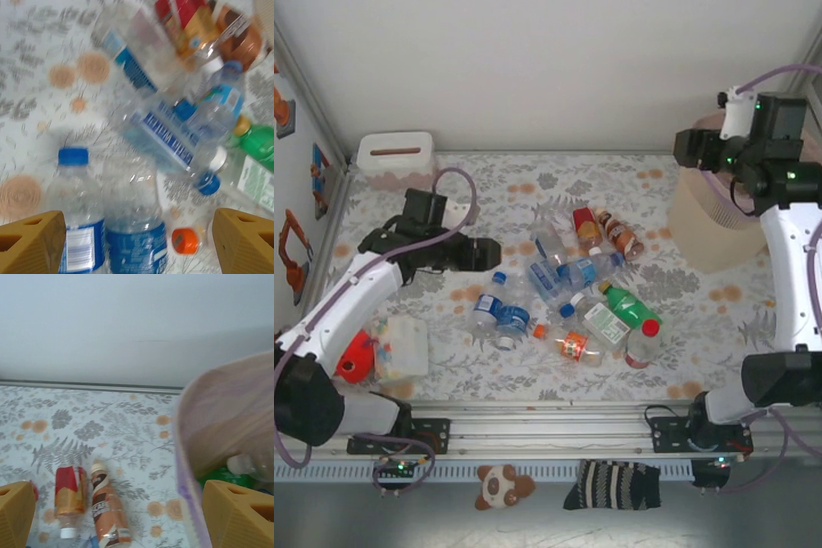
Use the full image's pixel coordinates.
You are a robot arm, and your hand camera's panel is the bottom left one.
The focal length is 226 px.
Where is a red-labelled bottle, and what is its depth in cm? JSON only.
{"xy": [71, 493], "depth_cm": 42.4}
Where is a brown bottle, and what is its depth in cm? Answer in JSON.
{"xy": [108, 511], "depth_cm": 39.3}
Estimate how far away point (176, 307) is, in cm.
44.7
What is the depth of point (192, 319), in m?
0.46
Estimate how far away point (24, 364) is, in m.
0.70
